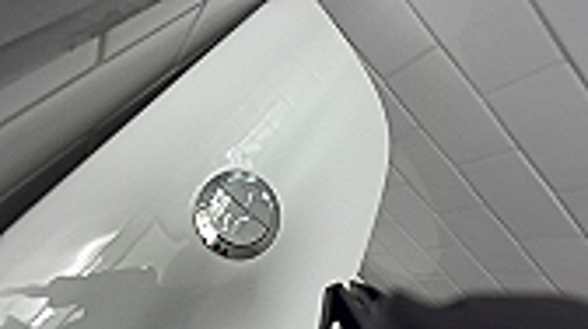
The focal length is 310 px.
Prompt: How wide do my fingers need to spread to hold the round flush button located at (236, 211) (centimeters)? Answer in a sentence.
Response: The estimated width of the round flush button located at (236, 211) is 5.9cm.

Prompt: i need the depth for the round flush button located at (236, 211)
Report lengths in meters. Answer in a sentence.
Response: From where the picture was taken, the round flush button located at (236, 211) is about 0.211m away.

